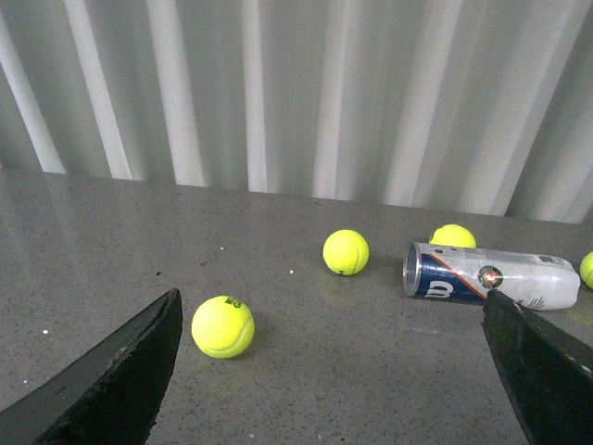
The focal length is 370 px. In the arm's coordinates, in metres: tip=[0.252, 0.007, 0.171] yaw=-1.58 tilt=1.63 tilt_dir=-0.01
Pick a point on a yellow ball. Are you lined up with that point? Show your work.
Yellow ball: pixel (223, 326)
Going straight down, the gripper lands: below the image
Gap right in the image ≈ -0.076 m
Gap up in the image ≈ 0.211 m
Image right, in the arm's axes = (cos(yaw), sin(yaw)) = (cos(-1.58), sin(-1.58)) = (-0.009, -1.000)
Image up, in the arm's axes = (-sin(yaw), cos(yaw)) = (1.000, -0.009)
Move = gap right × image right + gap up × image up = -0.076 × (-0.009, -1.000) + 0.211 × (1.000, -0.009) = (0.212, 0.074) m
Target = tip + move = (0.252, 0.007) + (0.212, 0.074) = (0.464, 0.081) m
Distance to move = √(0.212² + 0.074²) = 0.225 m
Lined up (within 0.02 m)? 0.225 ≥ 0.02, so no
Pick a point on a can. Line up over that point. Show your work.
Can: pixel (441, 273)
Going straight down, the gripper lands: below the image
Gap right in the image ≈ 0.183 m
Gap up in the image ≈ 0.317 m
Image right, in the arm's axes = (cos(yaw), sin(yaw)) = (cos(-1.58), sin(-1.58)) = (-0.009, -1.000)
Image up, in the arm's axes = (-sin(yaw), cos(yaw)) = (1.000, -0.009)
Move = gap right × image right + gap up × image up = 0.183 × (-0.009, -1.000) + 0.317 × (1.000, -0.009) = (0.315, -0.186) m
Target = tip + move = (0.252, 0.007) + (0.315, -0.186) = (0.567, -0.179) m
Distance to move = √(0.315² + (-0.186)²) = 0.366 m
Lined up already (within 0.02 m)? 0.366 ≥ 0.02, so no
